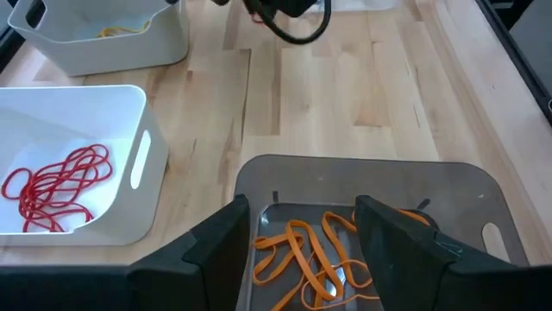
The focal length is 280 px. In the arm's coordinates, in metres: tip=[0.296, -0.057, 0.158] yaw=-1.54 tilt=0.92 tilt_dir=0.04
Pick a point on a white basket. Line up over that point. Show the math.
White basket: at (84, 54)
Going straight down, the gripper lands at: (292, 279)
Error right in the image ≈ -0.263 m
Error up in the image ≈ 0.261 m
Image right, in the arm's axes = (cos(yaw), sin(yaw)) = (cos(-1.54), sin(-1.54)) = (0.031, -1.000)
Image up, in the arm's axes = (-sin(yaw), cos(yaw)) = (1.000, 0.031)
Move = error right * image right + error up * image up = -0.263 * (0.031, -1.000) + 0.261 * (1.000, 0.031) = (0.253, 0.271) m
New position = tip + move = (0.296, -0.057) + (0.253, 0.271) = (0.549, 0.214) m
Distance to move = sqrt(0.253^2 + 0.271^2) = 0.371 m
Lined up to begin with (within 0.02 m)? 0.371 >= 0.02, so no
